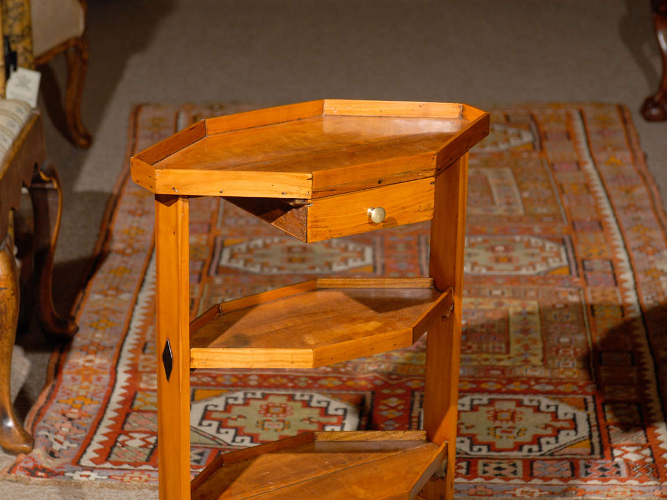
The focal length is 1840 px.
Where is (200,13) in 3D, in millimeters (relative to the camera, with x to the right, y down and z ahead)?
(-850, -1506, 11728)

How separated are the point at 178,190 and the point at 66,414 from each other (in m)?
2.19

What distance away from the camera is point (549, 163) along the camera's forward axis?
24.7 ft

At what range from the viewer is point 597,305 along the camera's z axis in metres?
5.73

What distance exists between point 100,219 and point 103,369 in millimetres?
1744

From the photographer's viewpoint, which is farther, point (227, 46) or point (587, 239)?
point (227, 46)

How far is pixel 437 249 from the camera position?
3.52 m

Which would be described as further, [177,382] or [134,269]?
[134,269]

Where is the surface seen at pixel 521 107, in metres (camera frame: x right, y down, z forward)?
(0.87, -0.66, 8.55)

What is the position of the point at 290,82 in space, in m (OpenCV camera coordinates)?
(-0.22, -0.86, 9.48)

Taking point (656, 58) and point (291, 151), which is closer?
point (291, 151)

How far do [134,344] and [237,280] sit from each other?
73 centimetres

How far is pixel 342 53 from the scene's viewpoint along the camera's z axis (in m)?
10.4

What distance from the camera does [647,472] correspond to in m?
4.34

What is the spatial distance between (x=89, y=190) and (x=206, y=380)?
2304 millimetres

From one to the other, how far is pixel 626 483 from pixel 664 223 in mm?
2528

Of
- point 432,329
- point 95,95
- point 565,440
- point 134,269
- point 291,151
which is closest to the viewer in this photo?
point 291,151

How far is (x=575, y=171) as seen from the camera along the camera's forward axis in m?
7.42

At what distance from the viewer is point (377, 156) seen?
9.65ft

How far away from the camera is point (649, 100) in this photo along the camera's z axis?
332 inches

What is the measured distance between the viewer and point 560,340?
213 inches

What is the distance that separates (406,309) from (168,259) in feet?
1.91

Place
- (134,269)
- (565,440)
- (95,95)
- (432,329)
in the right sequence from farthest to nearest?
1. (95,95)
2. (134,269)
3. (565,440)
4. (432,329)
